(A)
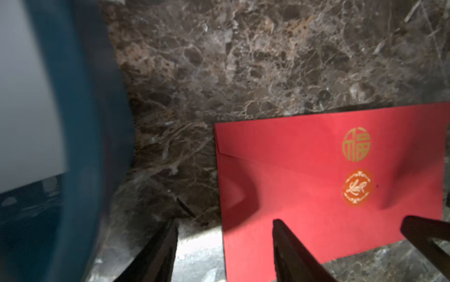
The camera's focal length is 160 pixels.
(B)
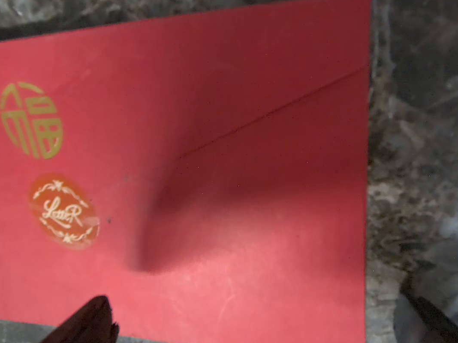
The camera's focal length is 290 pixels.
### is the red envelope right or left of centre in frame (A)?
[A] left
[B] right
[B] right

